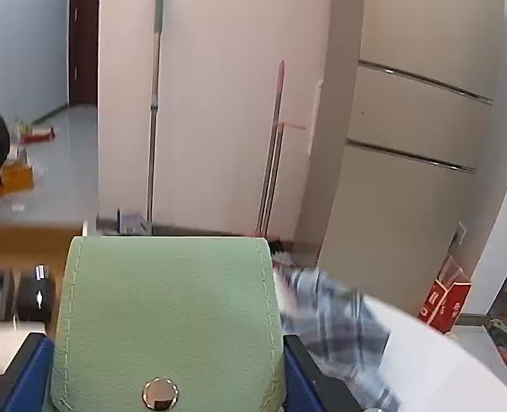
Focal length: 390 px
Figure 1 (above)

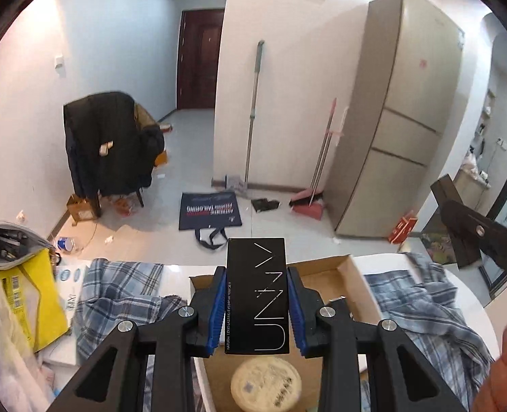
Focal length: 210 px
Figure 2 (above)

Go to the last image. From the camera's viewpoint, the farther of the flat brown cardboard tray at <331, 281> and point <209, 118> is point <209, 118>.
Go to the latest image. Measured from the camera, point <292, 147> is 1.51 m away.
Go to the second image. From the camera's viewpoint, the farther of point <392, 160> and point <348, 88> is point <348, 88>.
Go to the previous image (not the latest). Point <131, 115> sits 1.56 m from the camera.
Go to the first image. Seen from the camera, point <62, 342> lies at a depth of 0.10 m.
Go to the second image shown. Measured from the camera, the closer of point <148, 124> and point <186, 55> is point <148, 124>.
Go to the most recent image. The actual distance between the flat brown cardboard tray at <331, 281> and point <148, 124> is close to 1.20 m.
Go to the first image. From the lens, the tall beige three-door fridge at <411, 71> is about 1.06 m away.
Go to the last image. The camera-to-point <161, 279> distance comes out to 0.27 m.
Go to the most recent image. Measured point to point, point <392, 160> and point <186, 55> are 3.85 m apart.
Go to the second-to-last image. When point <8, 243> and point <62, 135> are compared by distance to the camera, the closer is point <8, 243>.
